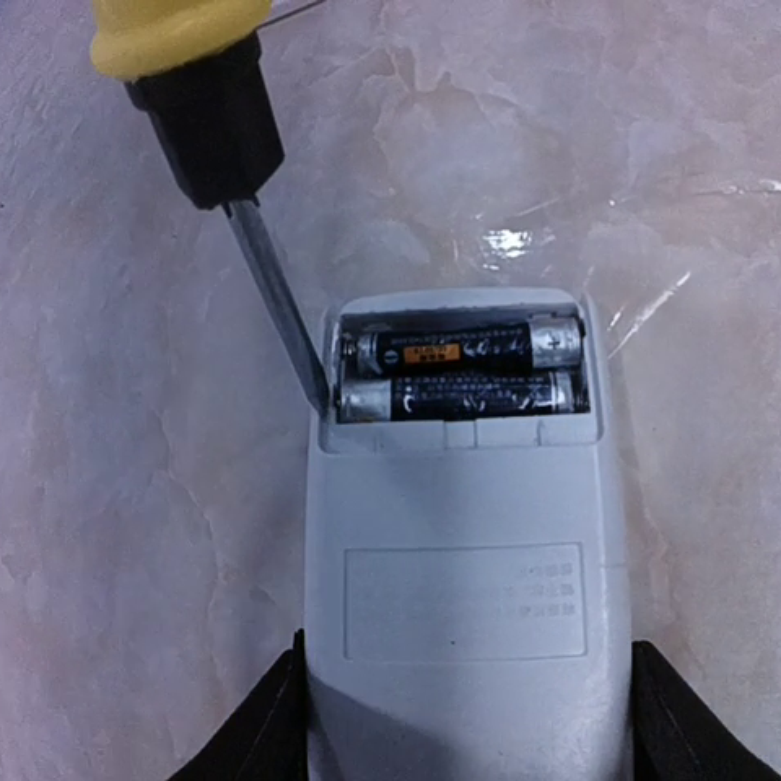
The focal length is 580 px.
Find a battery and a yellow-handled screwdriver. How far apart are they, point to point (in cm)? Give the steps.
Battery: pixel (441, 397), depth ≈ 10.2 cm
Yellow-handled screwdriver: pixel (184, 56), depth ≈ 4.0 cm
Offset across the image ≈ 3.6 cm
Depth offset = 10.2 - 4.0 = 6.2 cm
Total distance = √(offset across the image² + depth offset²) = √(3.6² + 6.2²) = 7.2 cm
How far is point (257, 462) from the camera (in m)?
0.132
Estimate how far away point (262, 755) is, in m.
0.065
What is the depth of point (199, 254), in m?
0.156
